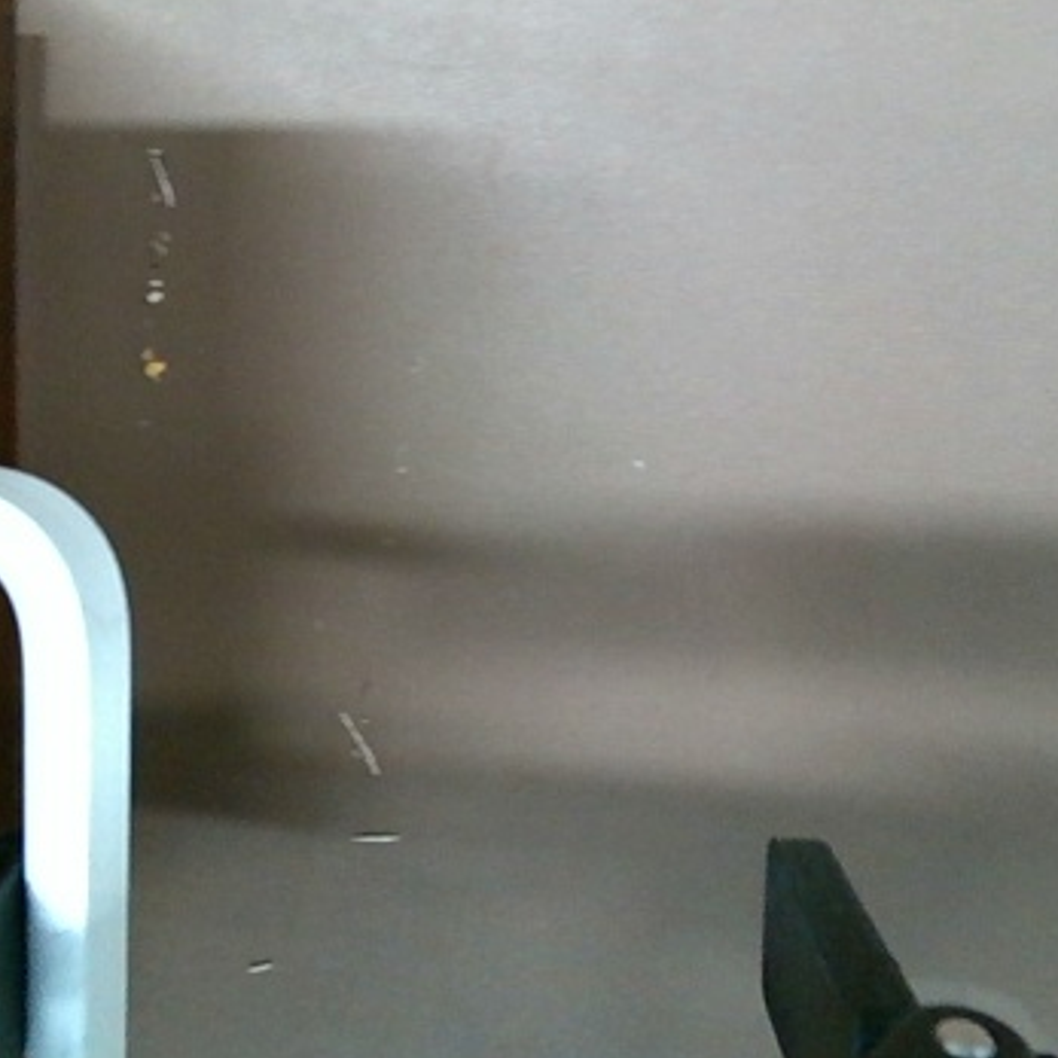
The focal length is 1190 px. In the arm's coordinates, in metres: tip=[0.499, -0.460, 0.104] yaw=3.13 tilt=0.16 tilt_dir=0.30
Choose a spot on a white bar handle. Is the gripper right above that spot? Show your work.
White bar handle: pixel (74, 800)
Going straight down, the gripper lands at: (524, 614)
Offset right in the image ≈ -0.032 m
Offset up in the image ≈ 0.024 m, after correcting for the viewing angle (in raw pixels, the point is below the landing spot)
Image right, in the arm's axes = (cos(yaw), sin(yaw)) = (cos(3.13), sin(3.13)) = (-1.000, 0.012)
Image up, in the arm's axes = (-sin(yaw), cos(yaw)) = (-0.012, -1.000)
Move = offset right * image right + offset up * image up = -0.032 * (-1.000, 0.012) + 0.024 * (-0.012, -1.000) = (0.032, -0.024) m
New position = tip + move = (0.499, -0.460) + (0.032, -0.024) = (0.531, -0.484) m
Length of the move = sqrt(0.032^2 + (-0.024)^2) = 0.040 m
Lined up (within 0.02 m)? 0.040 >= 0.02, so no
